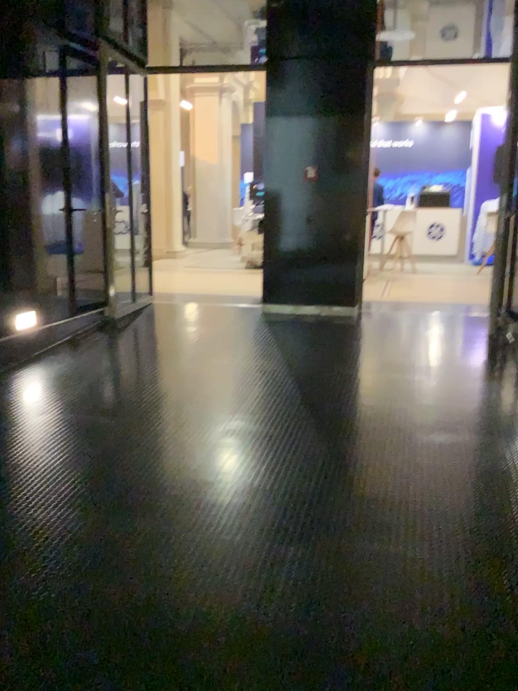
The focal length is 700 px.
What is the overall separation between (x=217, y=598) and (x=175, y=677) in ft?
1.39

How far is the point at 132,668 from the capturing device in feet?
7.26

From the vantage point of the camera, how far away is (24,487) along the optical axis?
3.45 m

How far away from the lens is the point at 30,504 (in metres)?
3.30

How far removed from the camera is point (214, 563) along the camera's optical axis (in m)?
2.79

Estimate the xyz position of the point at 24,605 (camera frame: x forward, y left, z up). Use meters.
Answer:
(2.50, 0.85, -0.94)

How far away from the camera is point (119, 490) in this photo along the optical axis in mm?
3494

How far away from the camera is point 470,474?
3.39 meters

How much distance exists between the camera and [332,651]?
2.32m

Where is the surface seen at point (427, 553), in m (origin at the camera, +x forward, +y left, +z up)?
(2.84, -0.69, -0.85)

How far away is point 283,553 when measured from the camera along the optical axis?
2858 mm

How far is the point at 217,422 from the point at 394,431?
1.09 m

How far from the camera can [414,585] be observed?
105 inches

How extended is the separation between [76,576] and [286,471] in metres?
1.34

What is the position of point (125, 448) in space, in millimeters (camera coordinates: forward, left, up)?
(3951, 754, -586)
